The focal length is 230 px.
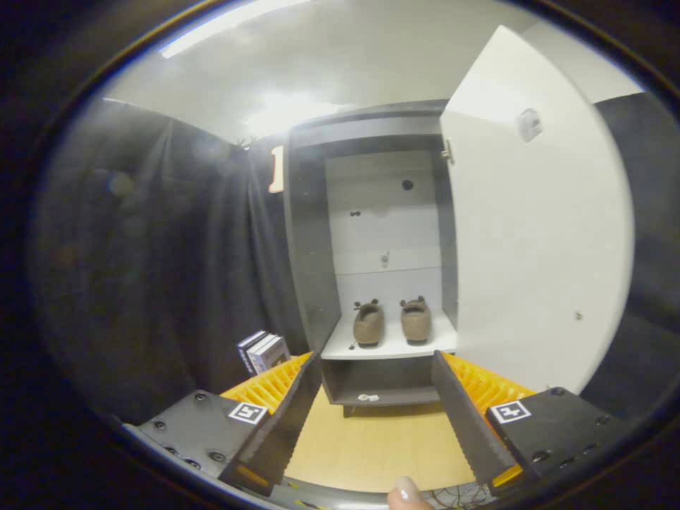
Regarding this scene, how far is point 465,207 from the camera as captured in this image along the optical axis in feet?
1.237

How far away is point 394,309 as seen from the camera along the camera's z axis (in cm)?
74.7

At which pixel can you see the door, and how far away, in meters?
(534,234), 0.181 meters

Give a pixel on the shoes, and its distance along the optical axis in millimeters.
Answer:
[415, 325], 518 millimeters

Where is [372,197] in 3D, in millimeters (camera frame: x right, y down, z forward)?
(101, -215, 724)

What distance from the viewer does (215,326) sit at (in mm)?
834

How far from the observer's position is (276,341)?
74.2 cm

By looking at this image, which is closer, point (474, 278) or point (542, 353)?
point (542, 353)

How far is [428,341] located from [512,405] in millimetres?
507

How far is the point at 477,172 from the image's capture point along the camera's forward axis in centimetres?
30.0

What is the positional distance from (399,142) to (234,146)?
91.1 cm

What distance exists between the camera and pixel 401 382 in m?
0.579

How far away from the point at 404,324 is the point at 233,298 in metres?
0.769

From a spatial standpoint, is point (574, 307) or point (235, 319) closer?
point (574, 307)

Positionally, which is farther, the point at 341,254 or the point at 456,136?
the point at 341,254

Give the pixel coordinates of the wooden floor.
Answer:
(378,439)

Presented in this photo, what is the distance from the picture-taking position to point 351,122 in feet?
1.539

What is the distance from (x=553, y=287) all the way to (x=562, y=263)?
0.032 metres

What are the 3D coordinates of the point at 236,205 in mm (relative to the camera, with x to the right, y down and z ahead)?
(-516, -277, 1035)

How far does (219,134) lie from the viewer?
88.6cm
